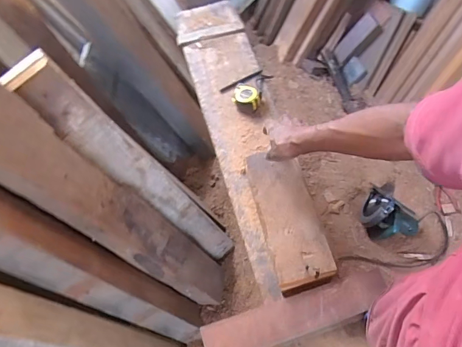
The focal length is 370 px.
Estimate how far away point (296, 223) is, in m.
0.747
